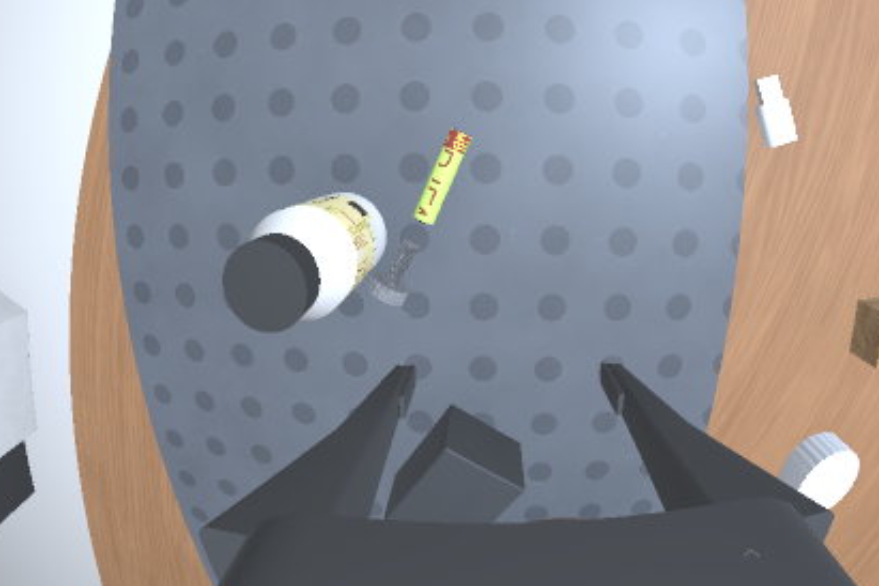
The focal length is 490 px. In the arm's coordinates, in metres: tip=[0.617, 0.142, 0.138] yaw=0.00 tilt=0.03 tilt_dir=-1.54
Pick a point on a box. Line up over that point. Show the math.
Box: pixel (458, 473)
Going straight down, the gripper lands at: (503, 315)
Error right in the image ~ -0.021 m
Error up in the image ~ -0.065 m
Image right, in the arm's axes = (cos(yaw), sin(yaw)) = (cos(0.00), sin(0.00)) = (1.000, 0.000)
Image up, in the arm's axes = (-sin(yaw), cos(yaw)) = (0.000, 1.000)
Move = error right * image right + error up * image up = -0.021 * (1.000, 0.000) + (-0.065) * (0.000, 1.000) = (-0.021, -0.065) m
Goal = tip + move = (0.617, 0.142) + (-0.021, -0.065) = (0.596, 0.077) m
Distance to move = sqrt((-0.021)**2 + (-0.065)**2) = 0.068 m
Lined up to begin with (within 0.02 m)? 0.068 >= 0.02, so no
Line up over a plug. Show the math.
Plug: pixel (773, 114)
Going straight down, the gripper lands at: (503, 315)
Error right in the image ~ 0.135 m
Error up in the image ~ 0.103 m
Image right, in the arm's axes = (cos(yaw), sin(yaw)) = (cos(0.00), sin(0.00)) = (1.000, 0.000)
Image up, in the arm's axes = (-sin(yaw), cos(yaw)) = (0.000, 1.000)
Move = error right * image right + error up * image up = 0.135 * (1.000, 0.000) + 0.103 * (0.000, 1.000) = (0.135, 0.103) m
Goal = tip + move = (0.617, 0.142) + (0.135, 0.103) = (0.752, 0.245) m
Distance to move = sqrt(0.135**2 + 0.103**2) = 0.170 m
Lined up to begin with (within 0.02 m)? 0.170 >= 0.02, so no
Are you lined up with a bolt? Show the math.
Bolt: pixel (392, 281)
Going straight down, the gripper lands at: (503, 315)
Error right in the image ~ -0.051 m
Error up in the image ~ 0.021 m
Image right, in the arm's axes = (cos(yaw), sin(yaw)) = (cos(0.00), sin(0.00)) = (1.000, 0.000)
Image up, in the arm's axes = (-sin(yaw), cos(yaw)) = (0.000, 1.000)
Move = error right * image right + error up * image up = -0.051 * (1.000, 0.000) + 0.021 * (0.000, 1.000) = (-0.051, 0.021) m
Goal = tip + move = (0.617, 0.142) + (-0.051, 0.021) = (0.566, 0.163) m
Distance to move = sqrt((-0.051)**2 + 0.021**2) = 0.055 m
Lined up (within 0.02 m)? 0.055 >= 0.02, so no
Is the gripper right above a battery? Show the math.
Battery: pixel (441, 176)
Going straight down, the gripper lands at: (503, 315)
Error right in the image ~ -0.028 m
Error up in the image ~ 0.068 m
Image right, in the arm's axes = (cos(yaw), sin(yaw)) = (cos(0.00), sin(0.00)) = (1.000, 0.000)
Image up, in the arm's axes = (-sin(yaw), cos(yaw)) = (0.000, 1.000)
Move = error right * image right + error up * image up = -0.028 * (1.000, 0.000) + 0.068 * (0.000, 1.000) = (-0.028, 0.068) m
Goal = tip + move = (0.617, 0.142) + (-0.028, 0.068) = (0.589, 0.210) m
Distance to move = sqrt((-0.028)**2 + 0.068**2) = 0.074 m
Lined up (within 0.02 m)? 0.074 >= 0.02, so no
